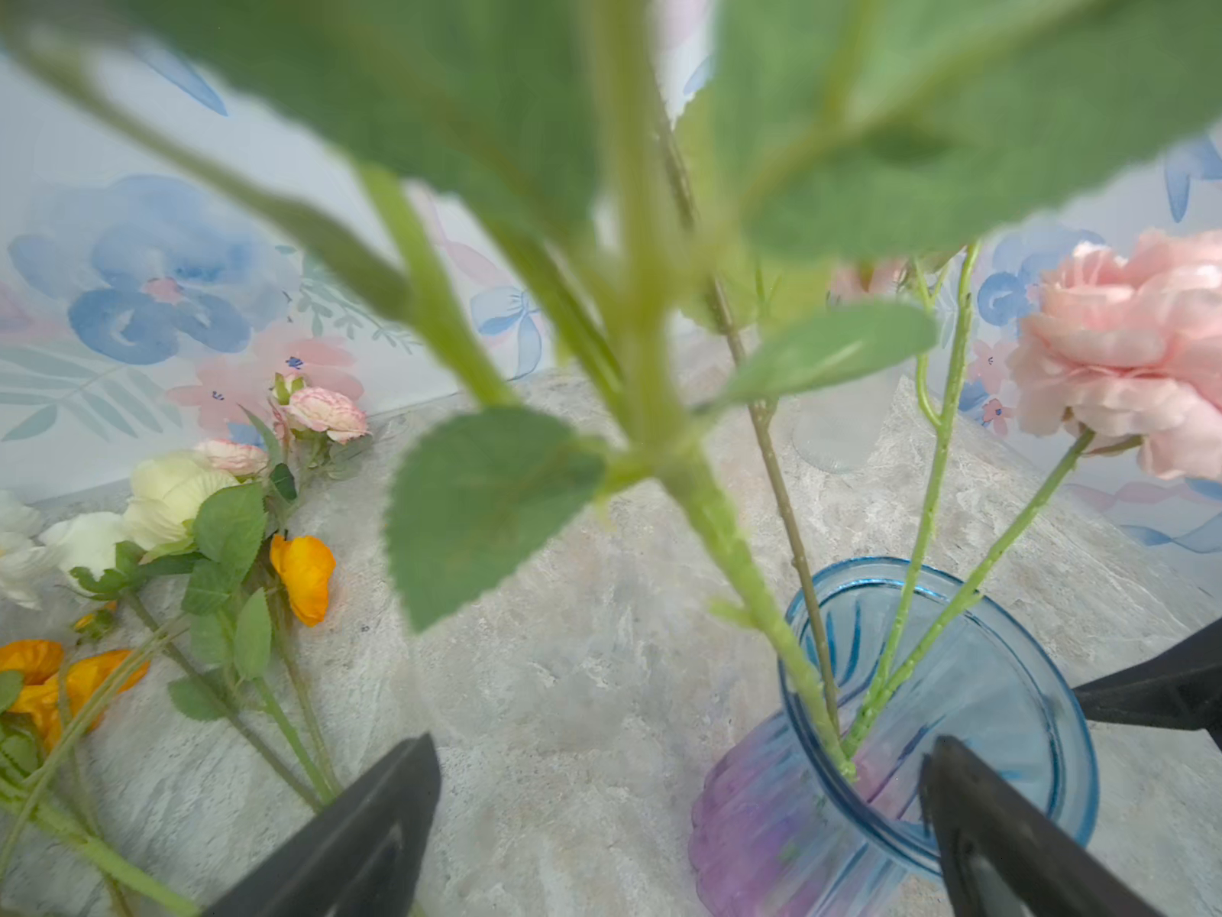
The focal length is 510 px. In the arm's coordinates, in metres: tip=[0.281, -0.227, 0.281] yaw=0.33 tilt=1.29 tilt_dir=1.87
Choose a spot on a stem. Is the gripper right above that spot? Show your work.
Stem: pixel (962, 600)
Where the gripper would land: below the image
Gap right in the image ≈ 0.113 m
Gap up in the image ≈ 0.073 m
Image right, in the arm's axes = (cos(yaw), sin(yaw)) = (cos(0.33), sin(0.33)) = (0.946, 0.324)
Image up, in the arm's axes = (-sin(yaw), cos(yaw)) = (-0.324, 0.946)
Move = gap right * image right + gap up * image up = 0.113 * (0.946, 0.324) + 0.073 * (-0.324, 0.946) = (0.083, 0.106) m
Target = tip + move = (0.281, -0.227) + (0.083, 0.106) = (0.364, -0.121) m
Length of the move = sqrt(0.083^2 + 0.106^2) = 0.135 m
Lined up (within 0.02 m)? 0.135 >= 0.02, so no
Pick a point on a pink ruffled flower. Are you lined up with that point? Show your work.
Pink ruffled flower: pixel (1176, 341)
Where the gripper would land: below the image
Gap right in the image ≈ 0.128 m
Gap up in the image ≈ 0.085 m
Image right, in the arm's axes = (cos(yaw), sin(yaw)) = (cos(0.33), sin(0.33)) = (0.946, 0.324)
Image up, in the arm's axes = (-sin(yaw), cos(yaw)) = (-0.324, 0.946)
Move = gap right * image right + gap up * image up = 0.128 * (0.946, 0.324) + 0.085 * (-0.324, 0.946) = (0.094, 0.122) m
Target = tip + move = (0.281, -0.227) + (0.094, 0.122) = (0.375, -0.105) m
Length of the move = sqrt(0.094^2 + 0.122^2) = 0.154 m
Lined up (within 0.02 m)? 0.154 >= 0.02, so no
